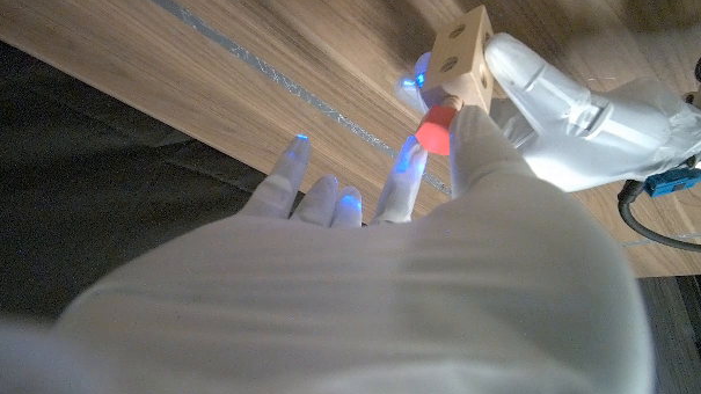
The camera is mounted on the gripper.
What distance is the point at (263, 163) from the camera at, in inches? 21.1 in
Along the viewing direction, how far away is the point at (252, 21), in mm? 295 mm
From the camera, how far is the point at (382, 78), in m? 0.319 m
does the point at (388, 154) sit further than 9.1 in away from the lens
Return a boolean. True
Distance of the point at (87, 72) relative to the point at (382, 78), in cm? 46.6 cm
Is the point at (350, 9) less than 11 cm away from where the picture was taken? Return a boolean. False
